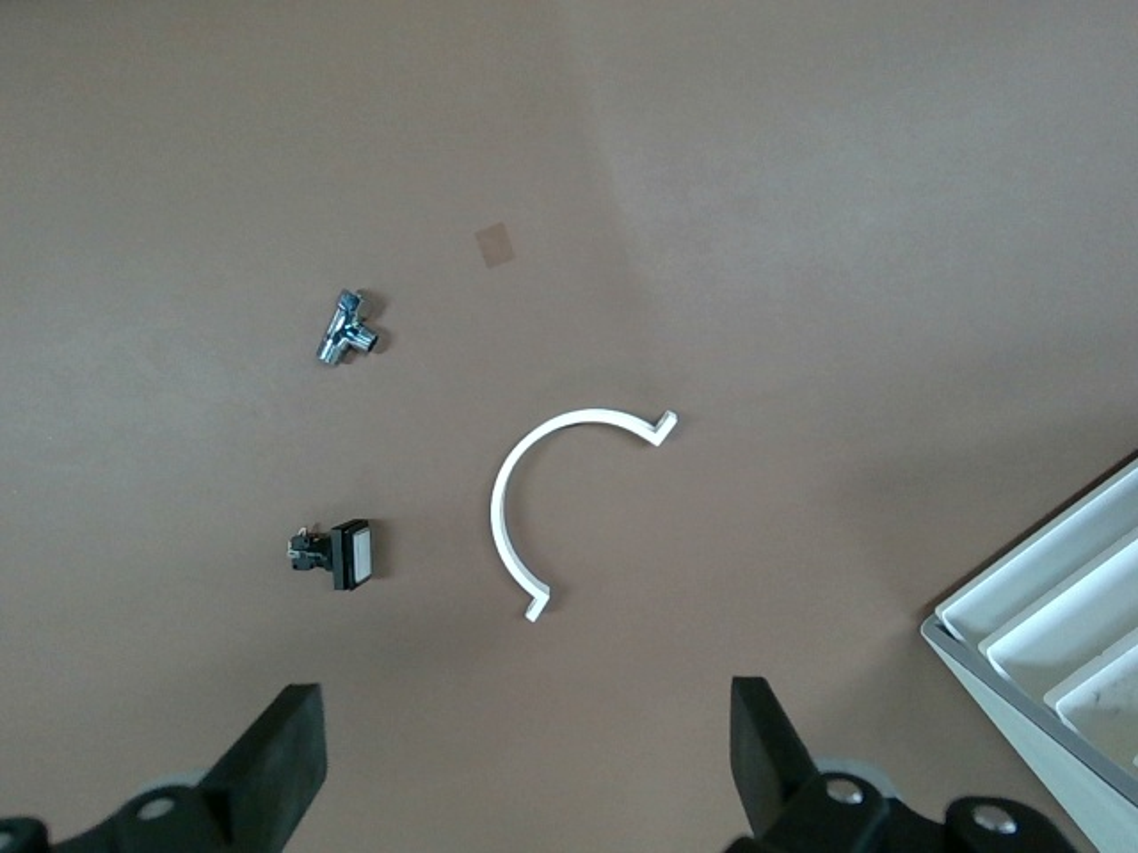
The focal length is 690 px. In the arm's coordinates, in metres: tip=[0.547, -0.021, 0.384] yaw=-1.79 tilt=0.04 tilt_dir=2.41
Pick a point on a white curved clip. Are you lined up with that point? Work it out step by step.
White curved clip: at (653, 434)
Where the gripper would land: (571, 452)
Offset right in the image: about 0.064 m
Offset up in the image: about 0.016 m
Image right, in the arm's axes = (cos(yaw), sin(yaw)) = (cos(-1.79), sin(-1.79)) = (-0.217, -0.976)
Image up, in the arm's axes = (-sin(yaw), cos(yaw)) = (0.976, -0.217)
Move = offset right * image right + offset up * image up = 0.064 * (-0.217, -0.976) + 0.016 * (0.976, -0.217) = (0.002, -0.066) m
Goal = tip + move = (0.547, -0.021) + (0.002, -0.066) = (0.549, -0.087) m
Distance to move = sqrt(0.002^2 + (-0.066)^2) = 0.066 m
Lined up (within 0.02 m)? 0.066 >= 0.02, so no
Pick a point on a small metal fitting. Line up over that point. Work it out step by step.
Small metal fitting: at (345, 333)
Where the gripper would land: (571, 452)
Offset right in the image: about -0.172 m
Offset up in the image: about 0.098 m
Image right, in the arm's axes = (cos(yaw), sin(yaw)) = (cos(-1.79), sin(-1.79)) = (-0.217, -0.976)
Image up, in the arm's axes = (-sin(yaw), cos(yaw)) = (0.976, -0.217)
Move = offset right * image right + offset up * image up = -0.172 * (-0.217, -0.976) + 0.098 * (0.976, -0.217) = (0.133, 0.147) m
Goal = tip + move = (0.547, -0.021) + (0.133, 0.147) = (0.680, 0.126) m
Distance to move = sqrt(0.133^2 + 0.147^2) = 0.198 m
Already lined up (within 0.02 m)? 0.198 >= 0.02, so no
